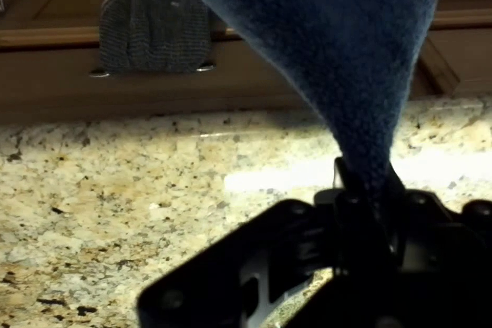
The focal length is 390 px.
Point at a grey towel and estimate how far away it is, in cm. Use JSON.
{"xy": [155, 26], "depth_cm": 38.7}
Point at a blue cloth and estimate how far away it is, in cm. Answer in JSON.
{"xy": [332, 18], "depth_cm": 15.2}
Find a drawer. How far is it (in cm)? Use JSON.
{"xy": [471, 63], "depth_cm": 41.4}
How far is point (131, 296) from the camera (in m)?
0.469
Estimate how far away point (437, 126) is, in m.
0.331
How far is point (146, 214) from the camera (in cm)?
36.9
